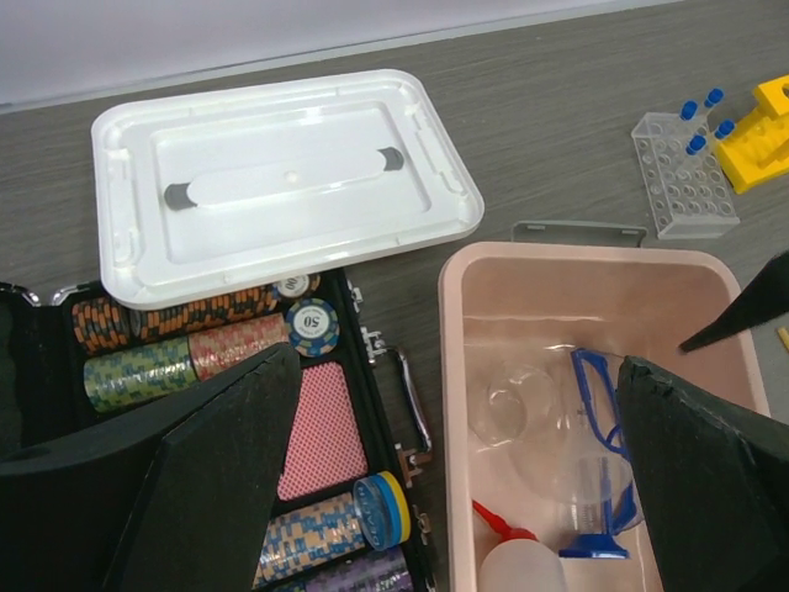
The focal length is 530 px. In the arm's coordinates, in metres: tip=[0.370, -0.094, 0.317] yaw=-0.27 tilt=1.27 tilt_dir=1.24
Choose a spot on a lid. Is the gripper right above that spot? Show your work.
Lid: pixel (274, 181)
Spot straight below the gripper: (392, 459)
Offset right in the image ~ -0.113 m
Offset up in the image ~ 0.229 m
Image right, in the arm's axes = (cos(yaw), sin(yaw)) = (cos(-0.27), sin(-0.27)) = (0.964, -0.267)
Image up, in the arm's axes = (-sin(yaw), cos(yaw)) = (0.267, 0.964)
Move = offset right * image right + offset up * image up = -0.113 * (0.964, -0.267) + 0.229 * (0.267, 0.964) = (-0.048, 0.251) m
Goal = tip + move = (0.370, -0.094) + (-0.048, 0.251) = (0.322, 0.157) m
Length of the move = sqrt((-0.048)**2 + 0.251**2) = 0.256 m
Lined up (within 0.02 m)? 0.256 >= 0.02, so no
